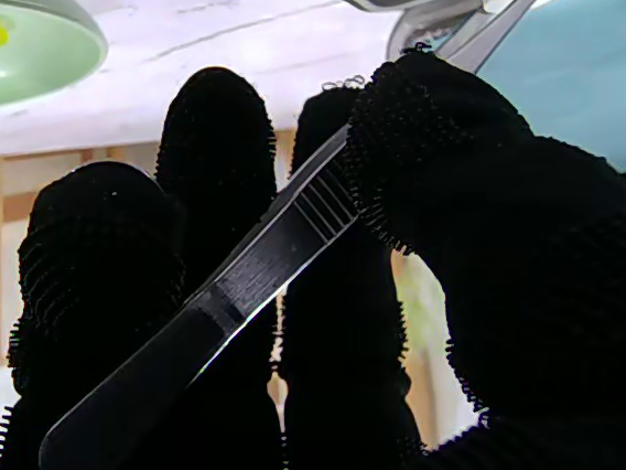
depth of pixel (388, 178) -> 8.5 cm
quick check: pixel (240, 35) or pixel (359, 147) closer to cam? -> Pixel (359, 147)
Farther one, pixel (511, 212) or pixel (417, 323)? -> Pixel (417, 323)
